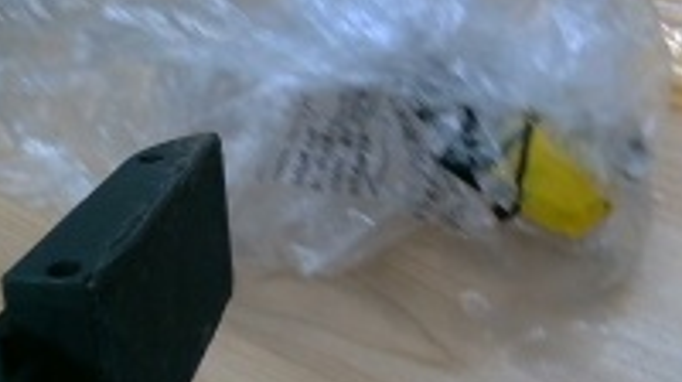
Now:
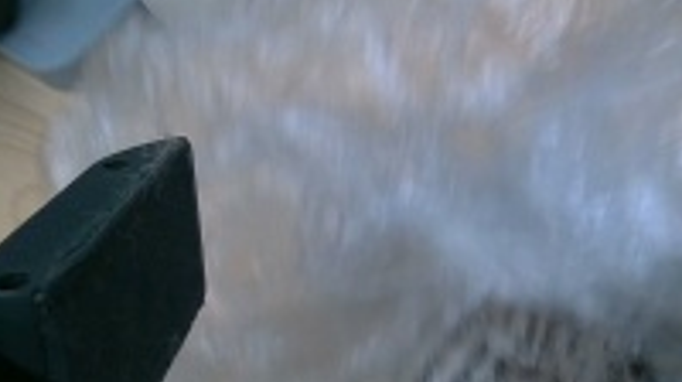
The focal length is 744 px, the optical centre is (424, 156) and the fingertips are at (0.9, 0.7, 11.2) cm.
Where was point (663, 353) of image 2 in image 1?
[434, 97]
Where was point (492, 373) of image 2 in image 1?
[322, 148]
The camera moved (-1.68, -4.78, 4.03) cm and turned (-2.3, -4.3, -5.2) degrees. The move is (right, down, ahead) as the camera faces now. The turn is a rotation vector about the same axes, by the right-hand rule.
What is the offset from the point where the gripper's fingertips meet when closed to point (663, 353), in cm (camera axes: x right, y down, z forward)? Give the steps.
Match in image 1: (434, 97)
Lens distortion: small
With the camera's turn undone = (434, 97) rotated by (2.3, 4.3, 5.2) degrees = (497, 70)
Disparity in y = 70 − 353 = -283 px
Pixels from centre = 70 − 156 = -86 px
Depth = (focal length × move down − pixels from centre × move ahead) / disparity = (744 × (-4.78) − (-86) × 4.03) / (-283) = (-3556.32 − (-346.58)) / (-283) = -3209.74 / (-283) = 11.3 cm
Right of the camera = (x − centre x) × depth / focal length = (663 − 424) × 11.3 / 744 = 3.6 cm
Down from the camera = (y − centre y) × depth / focal length = (353 − 156) × 11.3 / 744 = 3.0 cm
Offset = (right, down, depth) − fingertips = (3.6, 3.0, 11.3) − (0.9, 0.7, 11.2) = (2.7, 2.3, 0.1) cm
Would closing now pinch that exact spot? no
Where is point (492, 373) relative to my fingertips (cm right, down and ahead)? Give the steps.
Match in image 1: (322, 148)
Lens distortion: small
With the camera's turn undone = (322, 148) rotated by (2.3, 4.3, 5.2) degrees = (381, 112)
Disparity in y = 112 − 373 = -261 px
Pixels from centre = 112 − 156 = -44 px
Depth = (focal length × move down − pixels from centre × move ahead) / disparity = (744 × (-4.78) − (-44) × 4.03) / (-261) = (-3556.32 − (-177.32)) / (-261) = -3379 / (-261) = 12.9 cm
Right of the camera = (x − centre x) × depth / focal length = (492 − 424) × 12.9 / 744 = 1.2 cm
Down from the camera = (y − centre y) × depth / focal length = (373 − 156) × 12.9 / 744 = 3.8 cm
Offset = (right, down, depth) − fingertips = (1.2, 3.8, 12.9) − (0.9, 0.7, 11.2) = (0.3, 3.1, 1.7) cm
Would closing now pinch that exact spot? no
